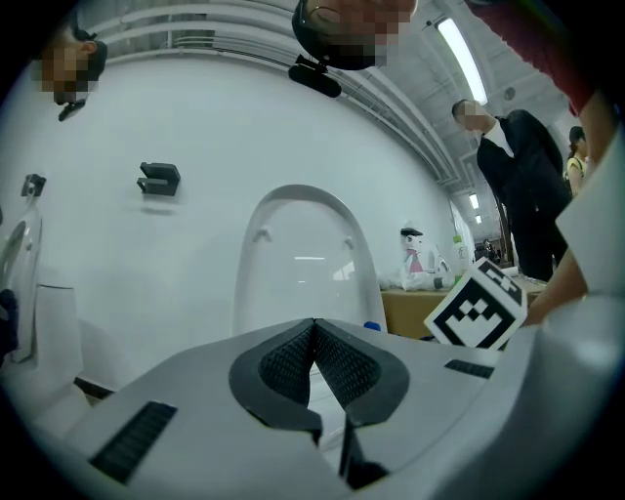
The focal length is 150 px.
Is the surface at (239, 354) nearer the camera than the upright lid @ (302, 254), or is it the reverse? surface at (239, 354)
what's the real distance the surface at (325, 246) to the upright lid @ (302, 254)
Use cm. 8
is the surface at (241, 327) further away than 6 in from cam yes
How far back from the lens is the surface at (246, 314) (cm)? 31
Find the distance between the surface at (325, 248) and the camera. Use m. 0.46
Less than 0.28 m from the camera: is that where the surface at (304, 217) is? no
